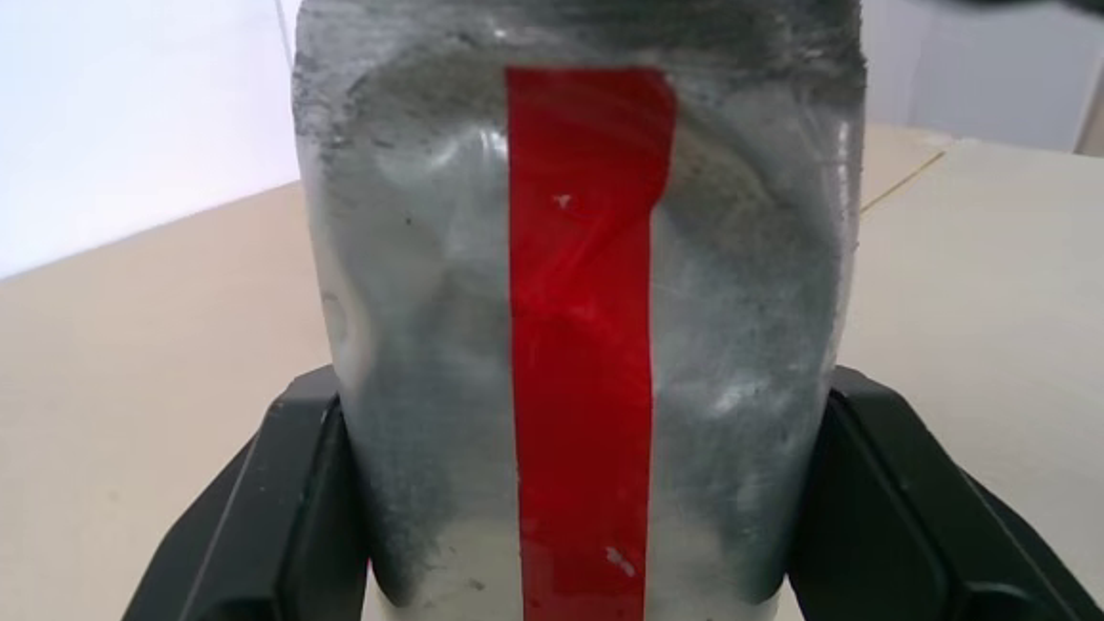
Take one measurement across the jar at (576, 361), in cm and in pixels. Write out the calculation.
Physical size ≈ 4.6 cm
Endpoints: (334, 368), (832, 354)
Size in pixels = √((832 − 334)² + (368 − 354)²) = 498 px
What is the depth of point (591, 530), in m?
0.07
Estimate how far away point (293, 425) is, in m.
0.08
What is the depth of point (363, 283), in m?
0.06
